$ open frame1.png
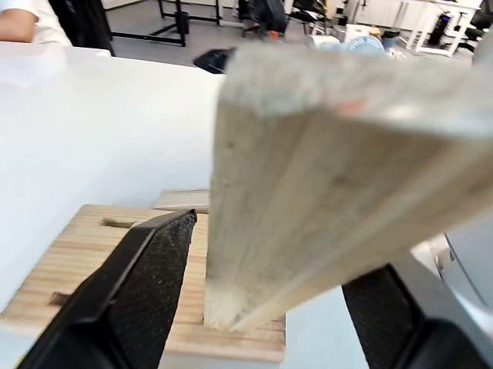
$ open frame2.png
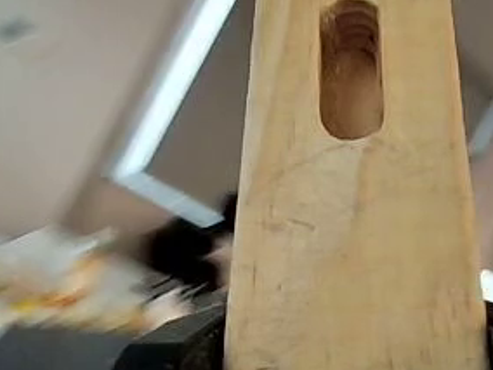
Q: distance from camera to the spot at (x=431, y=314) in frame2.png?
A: Estimated at 0.074 metres.
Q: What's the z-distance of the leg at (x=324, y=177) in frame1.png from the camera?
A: About 0.049 metres from the camera.
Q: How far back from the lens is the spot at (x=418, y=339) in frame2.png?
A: About 0.072 metres from the camera.
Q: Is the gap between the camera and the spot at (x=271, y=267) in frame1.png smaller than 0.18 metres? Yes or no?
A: Yes.
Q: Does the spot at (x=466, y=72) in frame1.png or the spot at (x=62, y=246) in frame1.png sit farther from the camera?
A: That would be the spot at (x=62, y=246) in frame1.png.
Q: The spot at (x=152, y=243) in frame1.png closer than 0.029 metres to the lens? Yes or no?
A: No.
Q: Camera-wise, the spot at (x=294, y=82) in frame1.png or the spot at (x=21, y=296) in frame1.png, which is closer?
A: It looks like the spot at (x=294, y=82) in frame1.png is nearer.
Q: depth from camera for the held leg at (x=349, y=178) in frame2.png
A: The held leg at (x=349, y=178) in frame2.png sits about 0.088 metres away.
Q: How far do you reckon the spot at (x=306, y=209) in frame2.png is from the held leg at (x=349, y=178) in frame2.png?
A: Just about 0.009 metres.
